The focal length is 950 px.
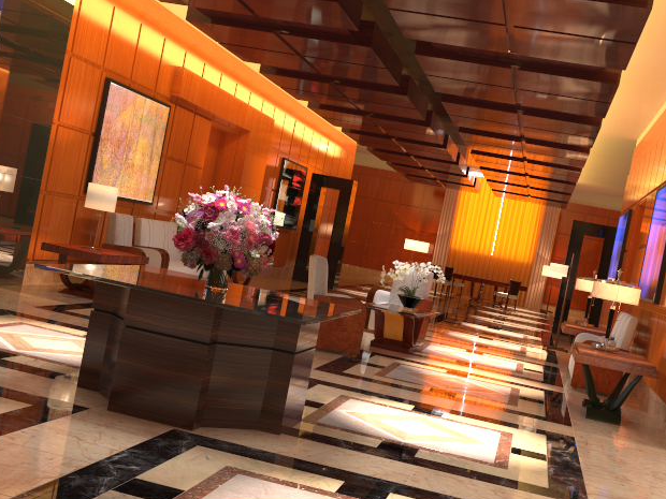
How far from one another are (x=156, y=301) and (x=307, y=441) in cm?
121

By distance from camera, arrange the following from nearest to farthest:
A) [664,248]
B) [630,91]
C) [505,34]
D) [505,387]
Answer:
[505,34] → [505,387] → [664,248] → [630,91]

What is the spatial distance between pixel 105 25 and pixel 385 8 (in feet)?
11.4

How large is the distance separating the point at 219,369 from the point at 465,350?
7911mm

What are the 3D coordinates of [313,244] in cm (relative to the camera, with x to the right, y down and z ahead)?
(-46, -12, 2195)

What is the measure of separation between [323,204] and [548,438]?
17245mm

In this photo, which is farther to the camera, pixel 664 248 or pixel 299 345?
pixel 664 248

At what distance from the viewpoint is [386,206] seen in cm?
3310

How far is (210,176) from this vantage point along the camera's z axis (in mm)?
16967

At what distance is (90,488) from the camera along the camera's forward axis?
3945 millimetres

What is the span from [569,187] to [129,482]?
61.6 ft

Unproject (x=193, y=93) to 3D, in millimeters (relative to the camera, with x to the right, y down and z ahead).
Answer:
(-2062, -2310, 14157)

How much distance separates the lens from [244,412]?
18.3 ft

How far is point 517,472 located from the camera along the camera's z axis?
19.0ft

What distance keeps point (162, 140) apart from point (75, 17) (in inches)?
120

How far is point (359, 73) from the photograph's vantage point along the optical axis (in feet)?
39.6

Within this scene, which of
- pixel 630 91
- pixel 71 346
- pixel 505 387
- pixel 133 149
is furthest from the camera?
pixel 630 91

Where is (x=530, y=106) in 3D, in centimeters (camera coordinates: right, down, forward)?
(251, -182, 1207)

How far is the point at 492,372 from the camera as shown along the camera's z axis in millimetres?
10866

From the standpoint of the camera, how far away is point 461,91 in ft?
39.2

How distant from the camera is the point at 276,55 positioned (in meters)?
11.9

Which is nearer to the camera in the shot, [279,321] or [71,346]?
[279,321]

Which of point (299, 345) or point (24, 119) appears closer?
point (299, 345)
